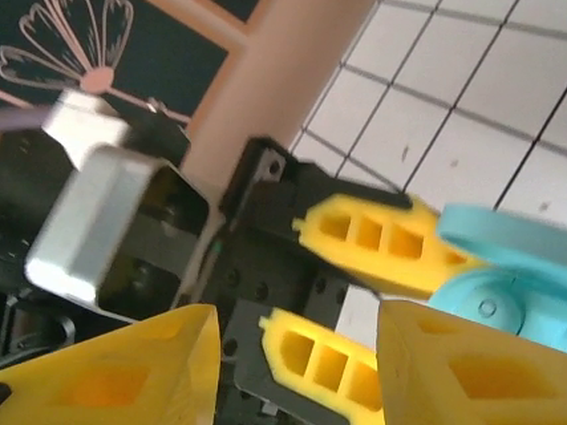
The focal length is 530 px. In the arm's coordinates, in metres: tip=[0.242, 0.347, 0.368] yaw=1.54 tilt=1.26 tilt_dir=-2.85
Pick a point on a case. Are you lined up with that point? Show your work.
Case: pixel (553, 303)
Where the gripper would land if lowered vertically: right of the image
Offset right in the image ~ 0.019 m (as if seen from straight overhead; perspective puts the point's pixel left of the landing spot)
Offset up in the image ~ 0.019 m
Image right, in the arm's axes = (cos(yaw), sin(yaw)) = (cos(1.54), sin(1.54)) = (0.031, 1.000)
Image up, in the arm's axes = (-sin(yaw), cos(yaw)) = (-1.000, 0.031)
Move = offset right * image right + offset up * image up = 0.019 * (0.031, 1.000) + 0.019 * (-1.000, 0.031) = (-0.018, 0.020) m
New position = tip + move = (0.242, 0.347) + (-0.018, 0.020) = (0.224, 0.367) m
Length of the move = sqrt((-0.018)**2 + 0.020**2) = 0.027 m
Lined up (within 0.02 m)? 0.027 >= 0.02, so no
